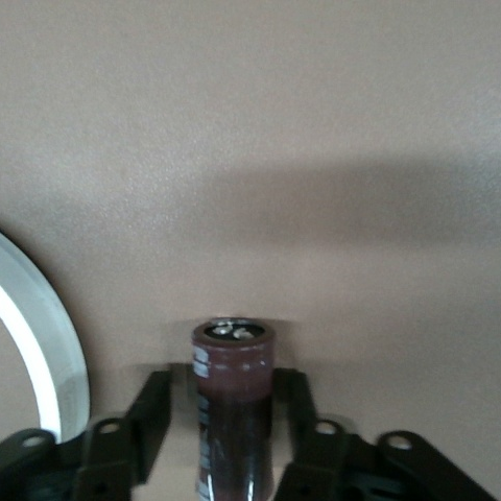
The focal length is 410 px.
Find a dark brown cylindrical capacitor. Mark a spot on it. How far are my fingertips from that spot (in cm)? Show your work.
Where the fingertips would meet: pixel (227, 407), depth ≈ 16.4 cm
Dark brown cylindrical capacitor: pixel (234, 349), depth ≈ 12.9 cm
Ahead = object depth − fingertip depth = 12.9 − 16.4 = -3.5 cm
Right of the fingertips ≈ 0.4 cm
Down from the fingertips ≈ -3.2 cm
Distance = √(ahead² + right² + down²) = √((-3.5)² + 0.4² + (-3.2)²) = 4.8 cm
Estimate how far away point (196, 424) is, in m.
0.163
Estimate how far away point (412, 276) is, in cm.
14.7
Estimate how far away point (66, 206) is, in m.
0.154
